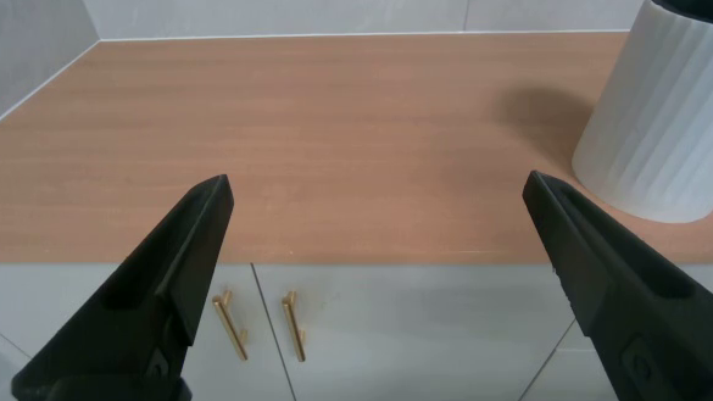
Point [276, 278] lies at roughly 41.6 centimeters from the camera.
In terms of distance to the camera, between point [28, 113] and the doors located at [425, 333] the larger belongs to point [28, 113].
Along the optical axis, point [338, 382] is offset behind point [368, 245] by 27.6 centimeters.
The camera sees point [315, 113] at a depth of 59.3 centimeters.
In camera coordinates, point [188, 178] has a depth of 49.4 centimeters.
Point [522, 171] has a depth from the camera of 49.4 centimeters.
